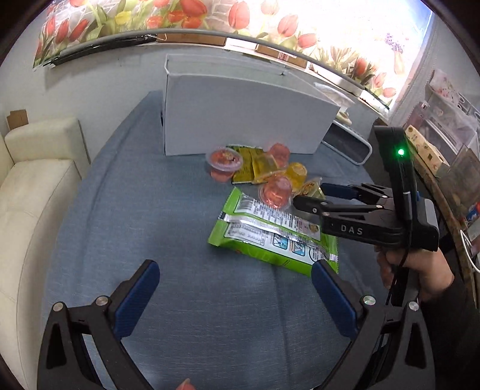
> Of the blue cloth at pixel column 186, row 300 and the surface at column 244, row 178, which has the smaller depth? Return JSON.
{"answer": "blue cloth at pixel column 186, row 300"}
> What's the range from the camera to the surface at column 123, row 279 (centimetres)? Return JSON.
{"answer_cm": 13.8}
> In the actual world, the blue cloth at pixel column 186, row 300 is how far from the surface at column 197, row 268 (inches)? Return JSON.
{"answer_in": 1.3}
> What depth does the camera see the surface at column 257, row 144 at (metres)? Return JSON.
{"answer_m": 0.281}
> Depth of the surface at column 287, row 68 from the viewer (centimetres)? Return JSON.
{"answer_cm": 44.5}
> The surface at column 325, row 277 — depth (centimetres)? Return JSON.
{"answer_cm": 9.0}
